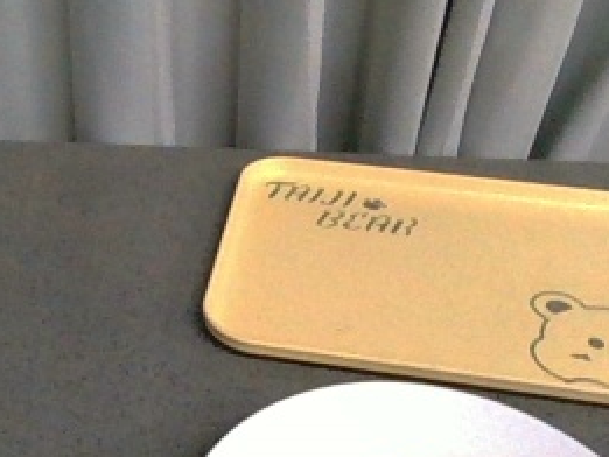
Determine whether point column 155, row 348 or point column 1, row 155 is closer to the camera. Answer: Point column 155, row 348.
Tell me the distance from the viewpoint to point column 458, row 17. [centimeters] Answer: 69 centimetres.
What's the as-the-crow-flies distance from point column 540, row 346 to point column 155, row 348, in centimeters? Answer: 21 centimetres.
